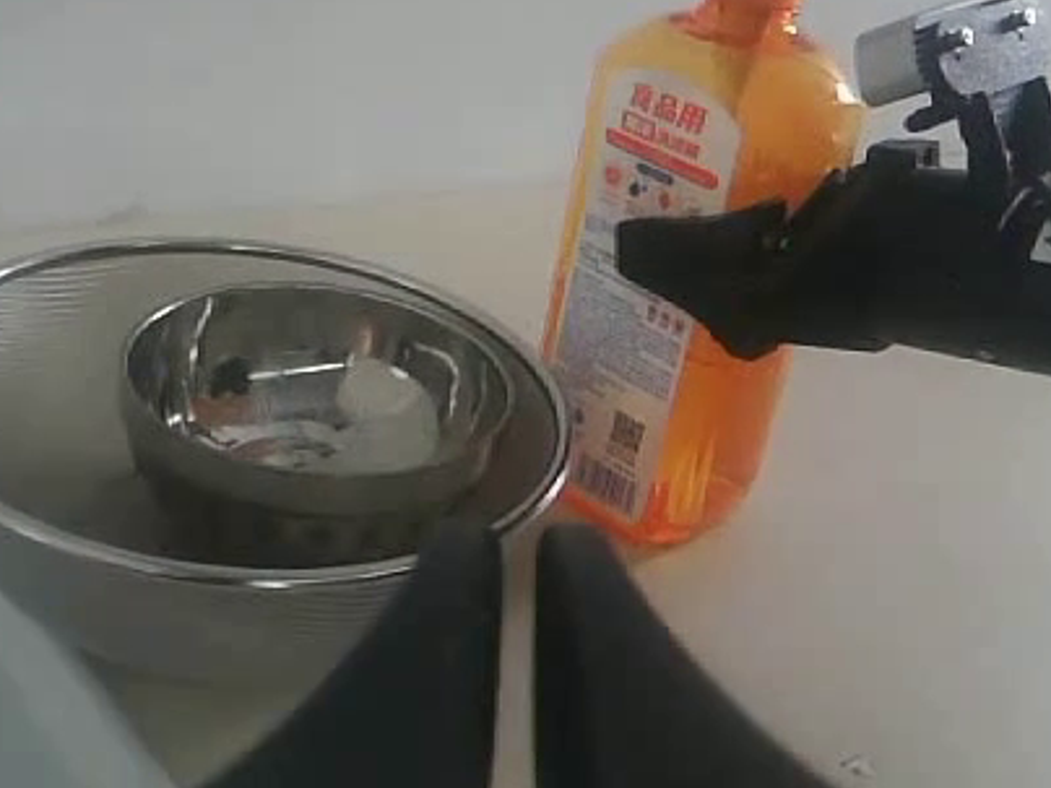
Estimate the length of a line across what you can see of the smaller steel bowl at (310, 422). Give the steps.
Physical size ≈ 12.4 cm
Edge pixels: (126, 425), (503, 425)
Apparent size = 503 - 126 = 377 px
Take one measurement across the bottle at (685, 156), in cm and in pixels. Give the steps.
Physical size ≈ 7.4 cm
Edge pixels: (587, 132), (812, 188)
Apparent size = √((812 - 587)² + (188 - 132)²) = 232 px
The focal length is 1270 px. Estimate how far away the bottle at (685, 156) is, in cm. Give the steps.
Distance from the camera = focal length × physical size / apparent size = 1270 × 7.4 / 232 = 40.5 cm
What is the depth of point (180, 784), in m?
0.360
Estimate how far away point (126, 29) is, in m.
0.660
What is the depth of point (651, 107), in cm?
39.3
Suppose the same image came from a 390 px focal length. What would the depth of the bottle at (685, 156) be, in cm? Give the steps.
Distance from the camera = focal length × physical size / apparent size = 390 × 7.4 / 232 = 12.4 cm
